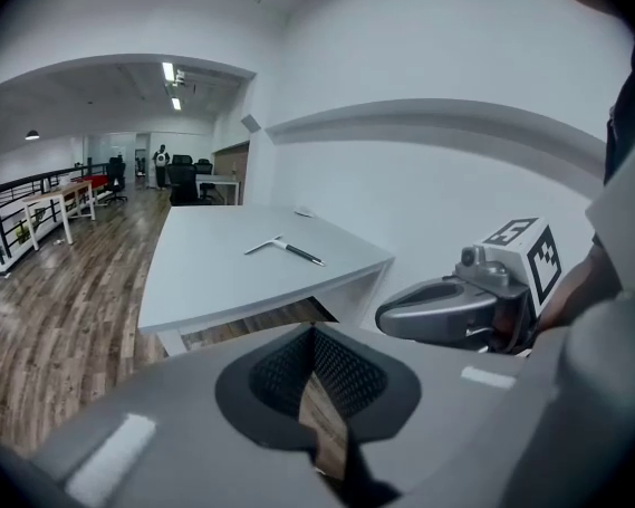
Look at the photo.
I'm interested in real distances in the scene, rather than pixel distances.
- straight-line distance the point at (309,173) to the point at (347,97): 67.3 cm
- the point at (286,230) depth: 88.8 cm
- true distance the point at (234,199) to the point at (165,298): 331.8 cm
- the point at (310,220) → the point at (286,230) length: 32.7 cm
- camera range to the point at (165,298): 31.6 cm
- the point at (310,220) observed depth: 117.0 cm
